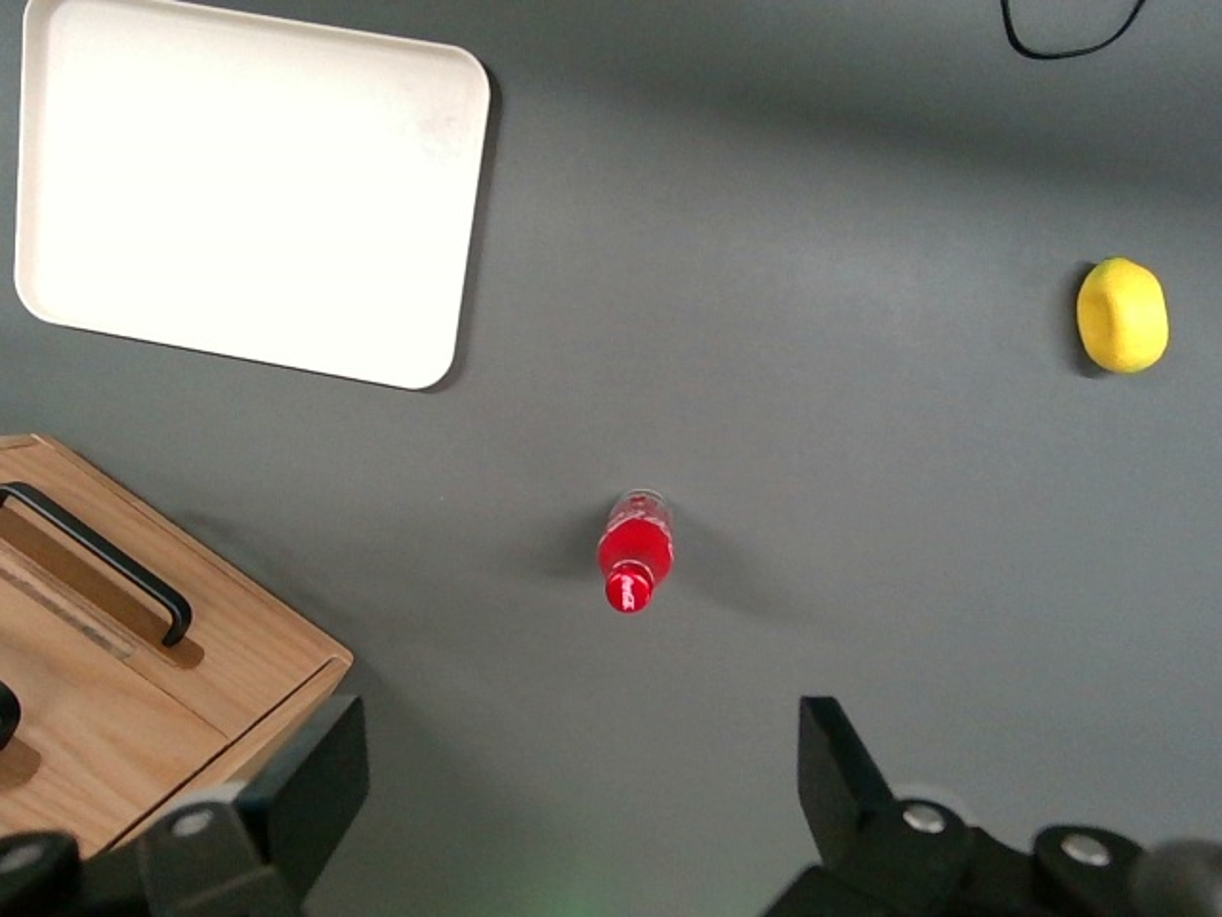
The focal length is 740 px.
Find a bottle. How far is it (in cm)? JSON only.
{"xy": [634, 545], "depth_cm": 48.3}
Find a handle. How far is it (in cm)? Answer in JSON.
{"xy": [180, 612], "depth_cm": 52.0}
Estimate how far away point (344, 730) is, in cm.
13.0
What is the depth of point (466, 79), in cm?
58.0
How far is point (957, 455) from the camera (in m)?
0.601
